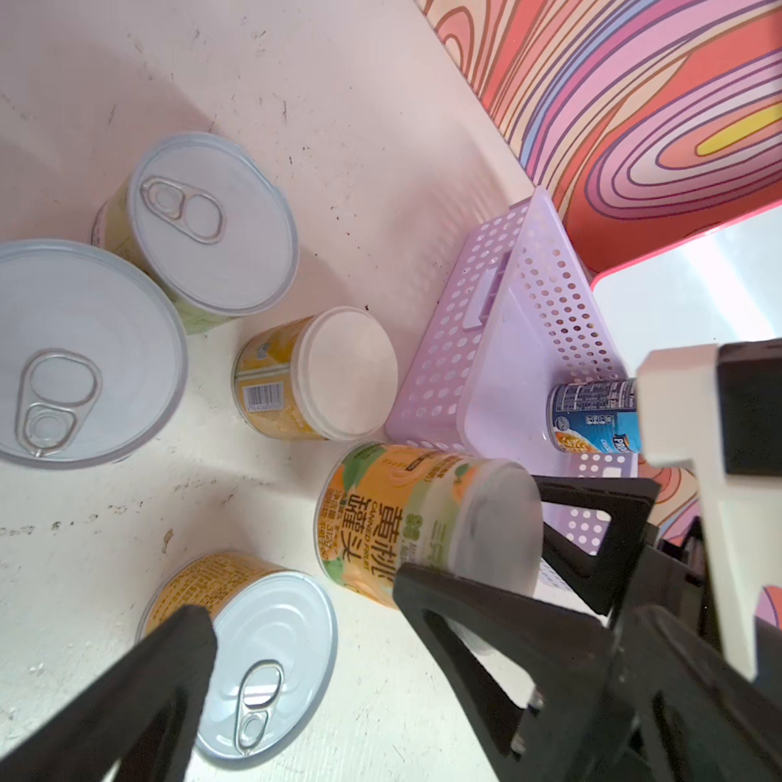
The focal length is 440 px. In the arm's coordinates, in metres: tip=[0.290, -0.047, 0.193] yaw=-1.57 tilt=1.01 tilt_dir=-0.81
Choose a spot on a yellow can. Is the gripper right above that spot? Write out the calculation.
Yellow can: pixel (197, 218)
Where the gripper would land: (138, 536)
Gap right in the picture ≈ -0.007 m (as if seen from straight overhead; perspective puts the point's pixel right of the landing spot)
Gap up in the picture ≈ 0.130 m
Picture right, in the arm's axes = (cos(yaw), sin(yaw)) = (cos(-1.57), sin(-1.57)) = (0.001, -1.000)
Picture up, in the arm's axes = (-sin(yaw), cos(yaw)) = (1.000, 0.001)
Move = gap right × picture right + gap up × picture up = -0.007 × (0.001, -1.000) + 0.130 × (1.000, 0.001) = (0.130, 0.007) m
Target = tip + move = (0.290, -0.047) + (0.130, 0.007) = (0.420, -0.040) m
Length of the move = √(0.130² + 0.007²) = 0.130 m
Lined up (within 0.02 m)? 0.130 ≥ 0.02, so no
